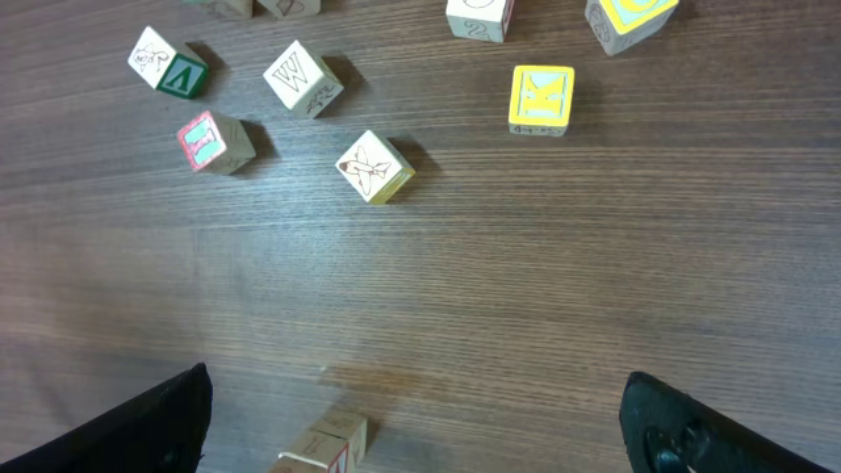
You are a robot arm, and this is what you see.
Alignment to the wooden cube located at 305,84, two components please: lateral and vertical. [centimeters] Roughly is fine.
Left by 7 centimeters, up by 5 centimeters
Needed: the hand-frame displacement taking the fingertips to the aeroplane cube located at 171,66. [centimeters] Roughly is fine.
Left by 16 centimeters, up by 6 centimeters, forward by 23 centimeters
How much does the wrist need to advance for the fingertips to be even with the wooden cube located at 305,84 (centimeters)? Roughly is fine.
19 centimeters
